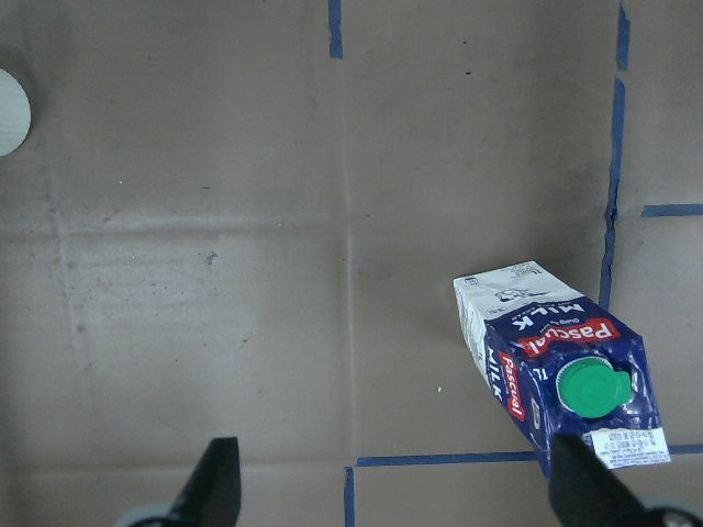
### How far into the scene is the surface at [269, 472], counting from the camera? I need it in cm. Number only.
50.0

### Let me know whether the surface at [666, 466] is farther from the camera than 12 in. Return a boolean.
True

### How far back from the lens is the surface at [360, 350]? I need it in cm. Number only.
47.5

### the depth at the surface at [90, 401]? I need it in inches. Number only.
19.0

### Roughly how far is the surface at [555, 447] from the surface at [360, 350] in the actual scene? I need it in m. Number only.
0.340

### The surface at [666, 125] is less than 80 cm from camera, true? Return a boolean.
True

